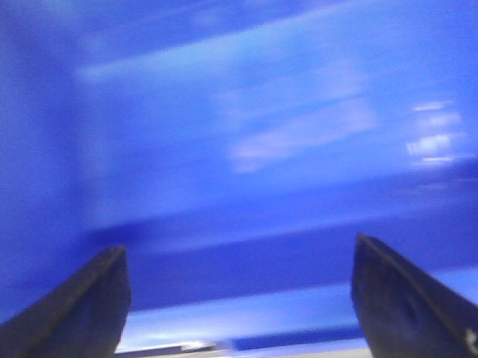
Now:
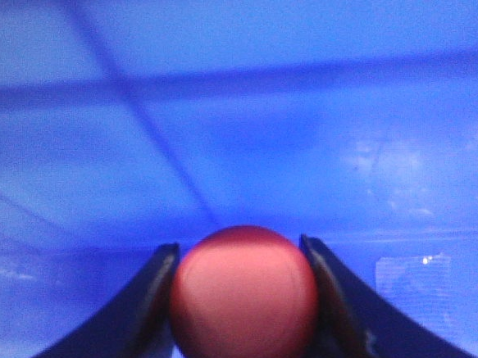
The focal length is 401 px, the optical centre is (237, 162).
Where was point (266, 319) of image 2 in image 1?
out of view
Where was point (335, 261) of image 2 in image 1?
on the gripper
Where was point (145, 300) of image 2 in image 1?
on the gripper
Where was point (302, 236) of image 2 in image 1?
on the gripper
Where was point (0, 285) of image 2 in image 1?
[110, 42]
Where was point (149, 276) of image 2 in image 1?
on the gripper
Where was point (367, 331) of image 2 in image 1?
on the gripper
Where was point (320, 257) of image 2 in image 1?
on the gripper
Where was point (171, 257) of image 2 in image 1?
on the gripper
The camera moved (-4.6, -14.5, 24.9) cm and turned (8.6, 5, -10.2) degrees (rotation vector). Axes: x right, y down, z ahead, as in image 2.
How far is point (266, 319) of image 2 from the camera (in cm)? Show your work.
Same point in image 1: out of view, so can't triangulate
Depth by eye ≈ 8.6 cm
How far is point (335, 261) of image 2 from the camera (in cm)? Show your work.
Same point in image 1: it moves with the camera, so can't triangulate
Depth by eye ≈ 9.8 cm
